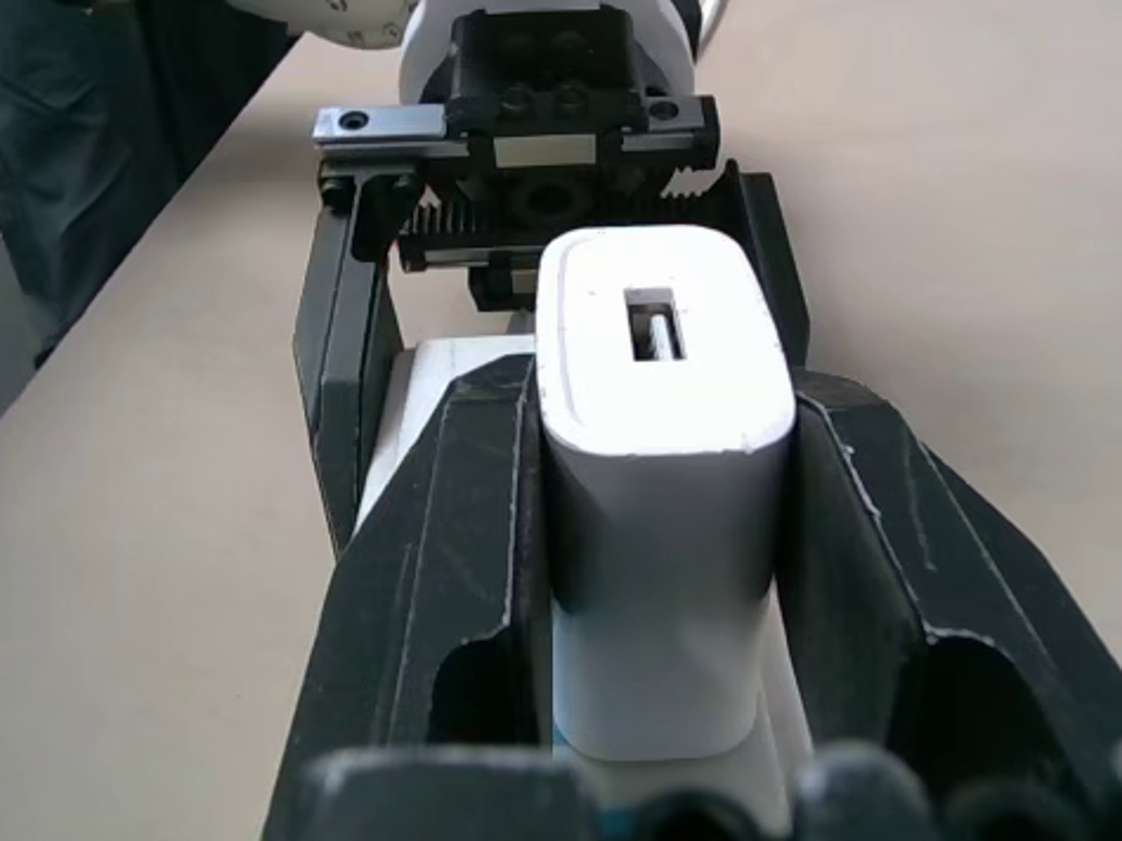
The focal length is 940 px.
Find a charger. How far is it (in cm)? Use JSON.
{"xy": [662, 435], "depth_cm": 7.6}
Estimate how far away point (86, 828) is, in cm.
13.6
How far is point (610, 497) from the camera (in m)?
0.078
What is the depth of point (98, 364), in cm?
23.4
